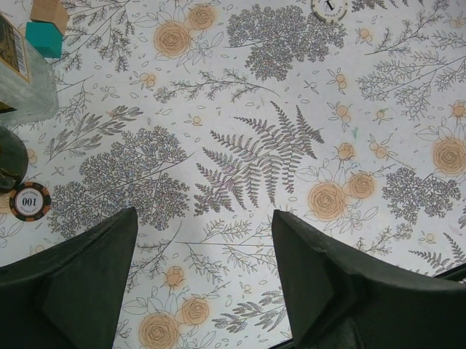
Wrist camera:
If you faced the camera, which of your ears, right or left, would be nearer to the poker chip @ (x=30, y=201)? Right.
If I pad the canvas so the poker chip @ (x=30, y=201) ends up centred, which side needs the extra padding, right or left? Left.
